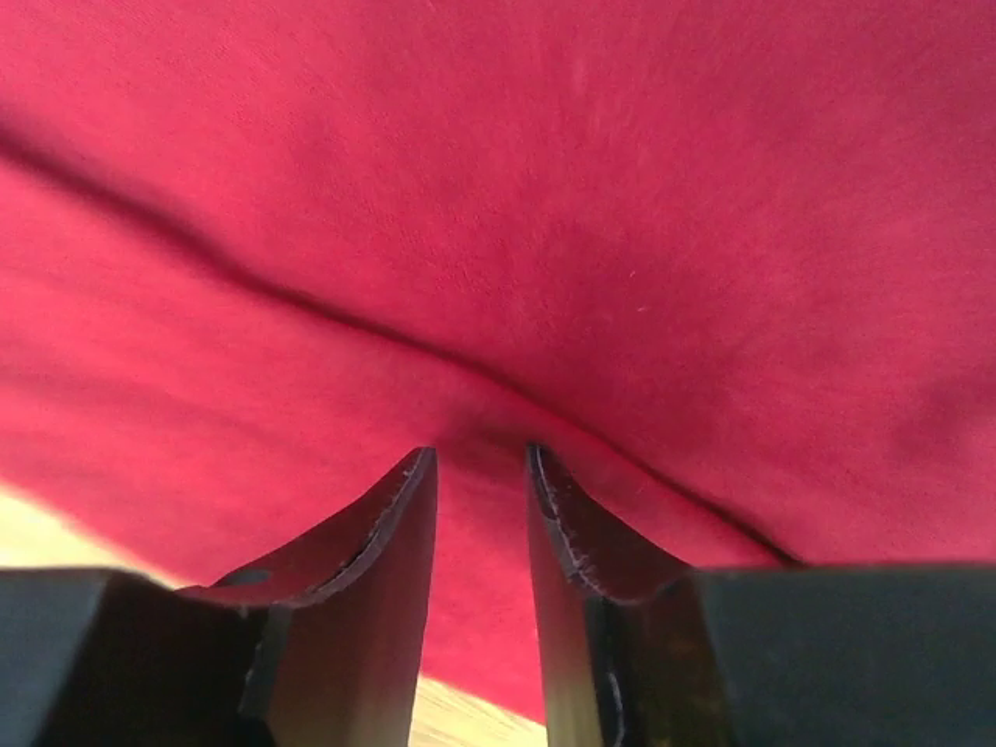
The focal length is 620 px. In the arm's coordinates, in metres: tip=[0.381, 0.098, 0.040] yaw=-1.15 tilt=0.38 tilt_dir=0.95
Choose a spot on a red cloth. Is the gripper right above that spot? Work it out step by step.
Red cloth: pixel (662, 240)
Where the gripper would land: (486, 439)
Gap right in the image ≈ 0.036 m
Gap up in the image ≈ 0.054 m
Image right, in the arm's axes = (cos(yaw), sin(yaw)) = (cos(-1.15), sin(-1.15)) = (0.408, -0.913)
Image up, in the arm's axes = (-sin(yaw), cos(yaw)) = (0.913, 0.408)
Move = gap right × image right + gap up × image up = 0.036 × (0.408, -0.913) + 0.054 × (0.913, 0.408) = (0.064, -0.011) m
Target = tip + move = (0.381, 0.098) + (0.064, -0.011) = (0.445, 0.087) m
Length of the move = √(0.064² + (-0.011)²) = 0.065 m
Lined up (within 0.02 m)? 0.065 ≥ 0.02, so no
